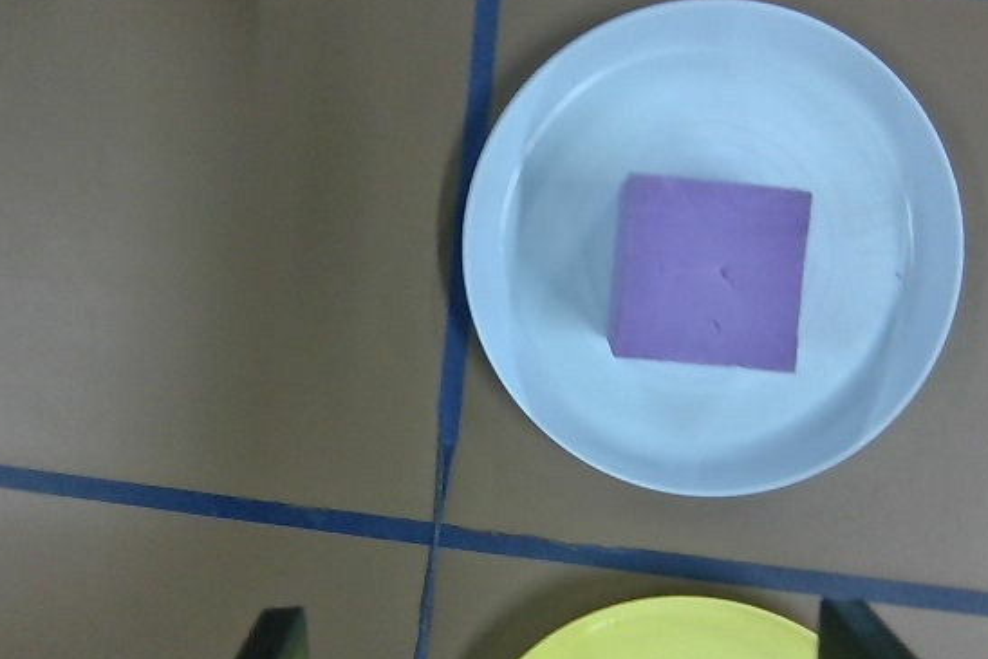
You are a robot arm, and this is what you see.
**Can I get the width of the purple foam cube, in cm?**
Approx. 6.1 centimetres

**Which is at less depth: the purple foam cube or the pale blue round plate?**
The purple foam cube

